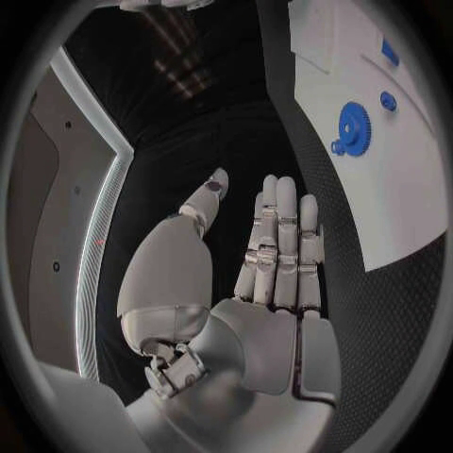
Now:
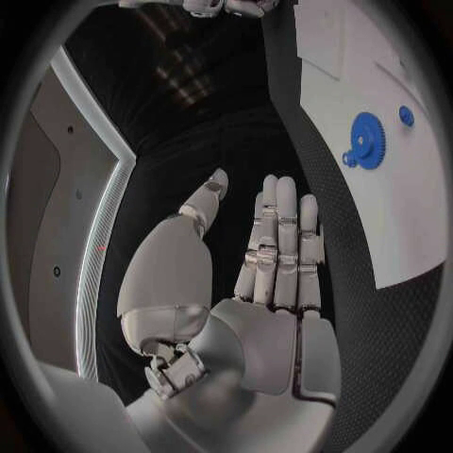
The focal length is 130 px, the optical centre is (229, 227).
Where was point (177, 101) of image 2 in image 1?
[175, 94]
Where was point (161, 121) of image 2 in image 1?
[160, 114]
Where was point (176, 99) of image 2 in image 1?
[173, 92]
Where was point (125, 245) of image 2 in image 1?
[123, 238]
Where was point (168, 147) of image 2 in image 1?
[166, 140]
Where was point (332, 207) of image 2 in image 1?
[324, 195]
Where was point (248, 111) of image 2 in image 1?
[246, 105]
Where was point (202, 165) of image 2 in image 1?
[200, 158]
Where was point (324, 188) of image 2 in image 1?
[316, 178]
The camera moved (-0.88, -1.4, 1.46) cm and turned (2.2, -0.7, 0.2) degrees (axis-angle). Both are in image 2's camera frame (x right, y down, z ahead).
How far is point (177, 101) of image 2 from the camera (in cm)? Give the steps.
In image 1: (175, 94)
Lens distortion: too large to triangulate
Depth by eye ~ 98.5 cm
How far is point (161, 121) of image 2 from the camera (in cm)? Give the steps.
In image 1: (160, 114)
Lens distortion: too large to triangulate
Depth by eye ~ 113.7 cm
